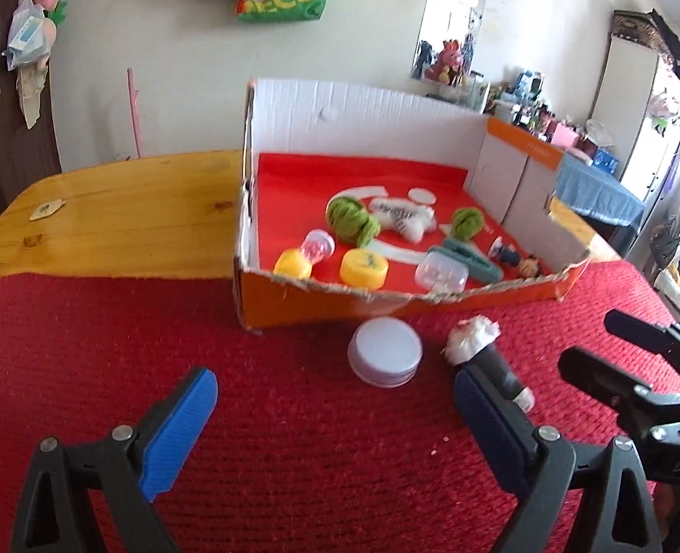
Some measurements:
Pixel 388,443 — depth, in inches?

5.0 in

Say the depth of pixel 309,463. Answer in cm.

11.4 cm

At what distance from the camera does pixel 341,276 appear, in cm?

19.2 cm

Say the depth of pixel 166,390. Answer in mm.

126 mm

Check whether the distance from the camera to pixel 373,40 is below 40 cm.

Nope

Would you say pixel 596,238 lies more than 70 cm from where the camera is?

Nope

